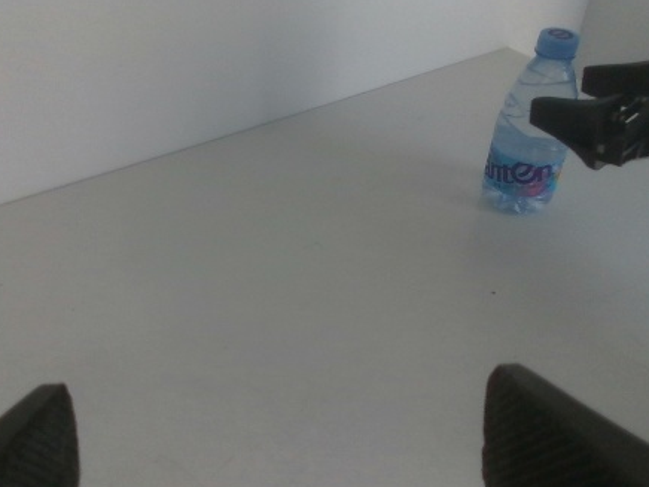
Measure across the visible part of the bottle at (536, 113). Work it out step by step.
Real size: about 16.4 cm
Endpoints: (513, 211), (557, 29)
Size in pixels = sqrt((557 - 513)^2 + (211 - 29)^2) = 187 px
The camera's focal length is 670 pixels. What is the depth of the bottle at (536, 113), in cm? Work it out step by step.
Depth = focal length * real size / size in pixels = 670 * 16.4 / 187 = 58.8 cm
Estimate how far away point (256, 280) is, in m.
0.571
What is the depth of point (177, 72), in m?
0.679
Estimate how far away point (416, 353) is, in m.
0.506
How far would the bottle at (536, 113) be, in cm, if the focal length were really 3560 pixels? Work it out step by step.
Depth = focal length * real size / size in pixels = 3560 * 16.4 / 187 = 312.2 cm
